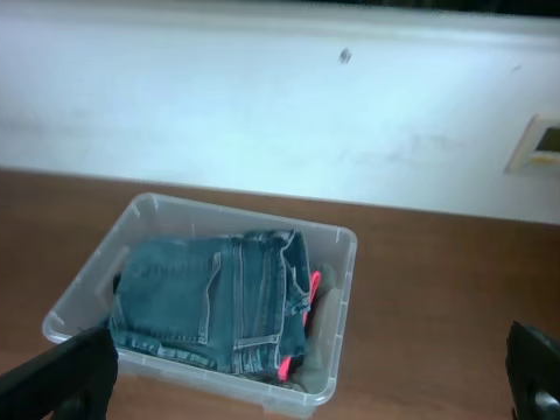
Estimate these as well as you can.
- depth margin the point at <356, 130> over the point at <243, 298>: 16cm.
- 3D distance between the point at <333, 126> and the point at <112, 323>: 51cm.
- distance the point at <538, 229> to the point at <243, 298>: 66cm.
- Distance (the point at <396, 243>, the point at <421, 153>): 19cm.
